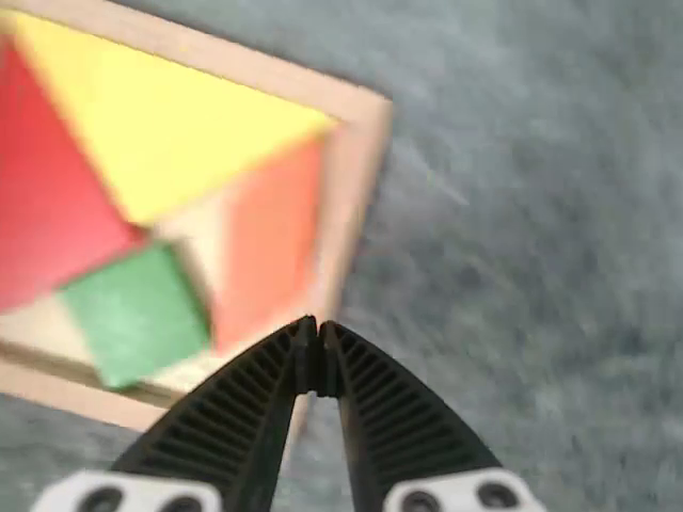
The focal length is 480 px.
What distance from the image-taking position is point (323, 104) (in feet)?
0.483

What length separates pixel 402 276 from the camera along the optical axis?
6.31 inches

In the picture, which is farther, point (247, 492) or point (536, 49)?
point (536, 49)

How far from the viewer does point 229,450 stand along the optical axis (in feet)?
0.278

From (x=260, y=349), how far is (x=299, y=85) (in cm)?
8.1

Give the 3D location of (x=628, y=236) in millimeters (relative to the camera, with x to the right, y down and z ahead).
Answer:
(92, -7, 161)

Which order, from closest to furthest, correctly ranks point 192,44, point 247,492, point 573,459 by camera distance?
point 247,492 < point 192,44 < point 573,459

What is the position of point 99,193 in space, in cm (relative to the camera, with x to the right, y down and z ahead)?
(-7.7, -1.9, 14.8)

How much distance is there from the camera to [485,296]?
0.162 metres

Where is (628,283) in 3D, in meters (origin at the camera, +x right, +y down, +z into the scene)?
(0.093, 0.009, 0.163)

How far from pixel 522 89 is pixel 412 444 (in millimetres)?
118

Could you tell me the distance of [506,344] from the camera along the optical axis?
0.539 ft

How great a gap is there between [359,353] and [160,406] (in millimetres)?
80

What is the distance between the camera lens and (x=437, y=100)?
153mm

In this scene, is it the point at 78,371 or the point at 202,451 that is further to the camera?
the point at 78,371

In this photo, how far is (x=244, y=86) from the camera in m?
0.146

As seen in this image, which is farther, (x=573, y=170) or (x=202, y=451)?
(x=573, y=170)

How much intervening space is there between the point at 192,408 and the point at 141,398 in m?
0.078

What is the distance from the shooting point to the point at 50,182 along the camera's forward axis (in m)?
0.147

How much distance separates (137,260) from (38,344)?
4.5 centimetres

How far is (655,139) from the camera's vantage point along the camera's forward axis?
0.515 ft

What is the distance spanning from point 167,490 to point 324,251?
9.4 cm

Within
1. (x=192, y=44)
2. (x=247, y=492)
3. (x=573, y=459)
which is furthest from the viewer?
(x=573, y=459)
